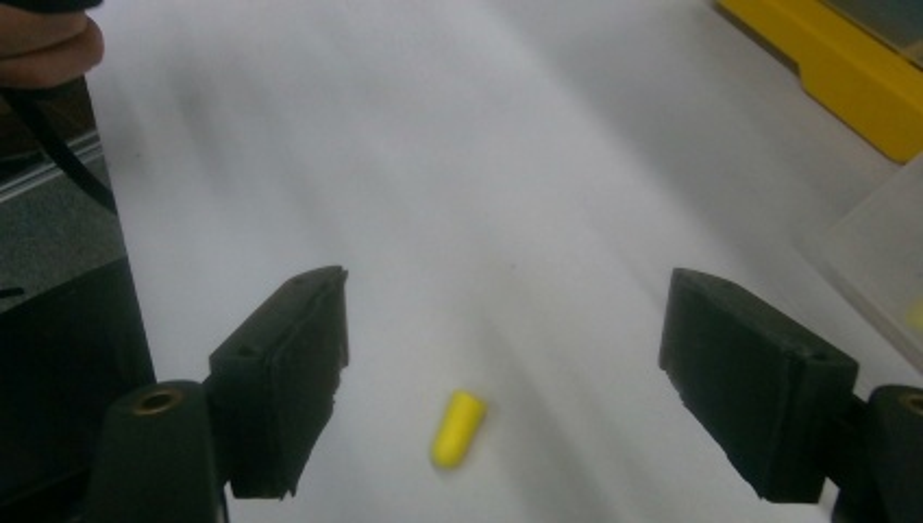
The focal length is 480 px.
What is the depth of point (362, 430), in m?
0.167
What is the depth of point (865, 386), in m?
0.159
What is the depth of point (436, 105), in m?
0.228
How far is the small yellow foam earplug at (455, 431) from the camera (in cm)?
14.8
